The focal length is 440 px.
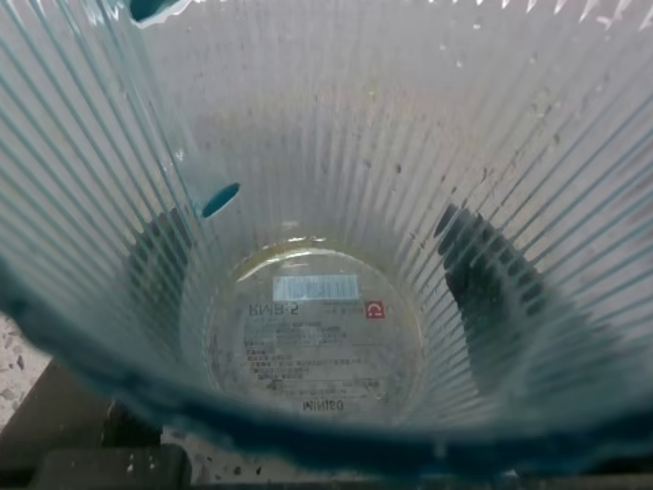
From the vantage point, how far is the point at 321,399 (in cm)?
12.9

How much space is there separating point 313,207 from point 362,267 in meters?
0.03

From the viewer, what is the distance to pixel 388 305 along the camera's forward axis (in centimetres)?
14.6

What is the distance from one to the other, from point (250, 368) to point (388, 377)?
0.04 meters

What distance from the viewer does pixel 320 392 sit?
0.425 feet

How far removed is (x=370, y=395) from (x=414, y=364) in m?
0.02

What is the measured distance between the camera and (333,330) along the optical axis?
5.49 inches

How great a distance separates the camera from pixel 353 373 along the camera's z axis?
5.26 inches

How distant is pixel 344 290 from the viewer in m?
0.15

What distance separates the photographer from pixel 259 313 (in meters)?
0.14

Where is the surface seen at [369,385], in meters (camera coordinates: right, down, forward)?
(0.012, 0.042, 0.132)

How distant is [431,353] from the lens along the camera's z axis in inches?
5.40

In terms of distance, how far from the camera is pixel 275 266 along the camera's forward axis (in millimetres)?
148

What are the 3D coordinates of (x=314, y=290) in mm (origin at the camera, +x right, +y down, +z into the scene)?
(-4, 15, 145)

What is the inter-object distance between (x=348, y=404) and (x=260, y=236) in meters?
0.06

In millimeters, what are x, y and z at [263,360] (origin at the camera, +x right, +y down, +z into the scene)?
(-19, 35, 132)

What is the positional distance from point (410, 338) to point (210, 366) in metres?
0.06
